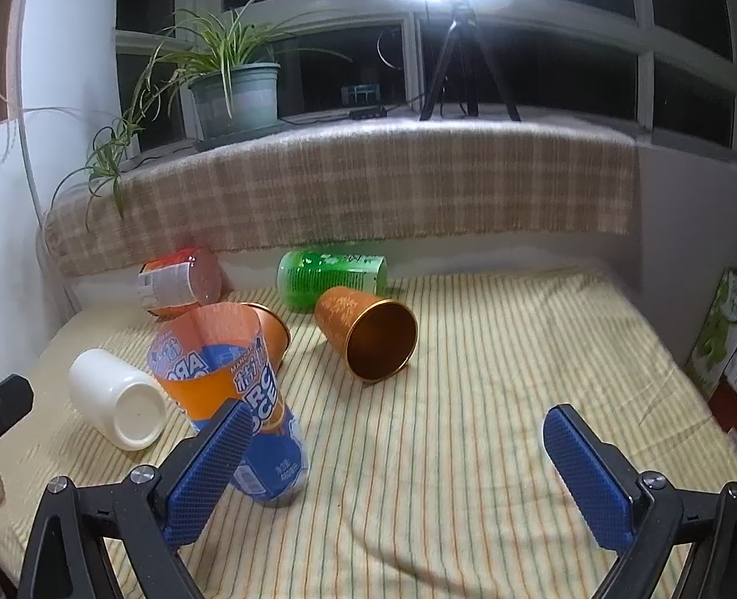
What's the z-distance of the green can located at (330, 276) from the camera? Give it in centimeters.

37.9 cm

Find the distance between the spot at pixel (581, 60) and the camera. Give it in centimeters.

81.9 cm

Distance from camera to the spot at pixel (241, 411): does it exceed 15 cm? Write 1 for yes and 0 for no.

0

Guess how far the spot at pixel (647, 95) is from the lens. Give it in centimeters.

81.9 cm

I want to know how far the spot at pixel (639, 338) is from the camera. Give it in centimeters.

29.3 cm

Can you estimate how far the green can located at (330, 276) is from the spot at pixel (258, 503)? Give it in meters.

0.240 m

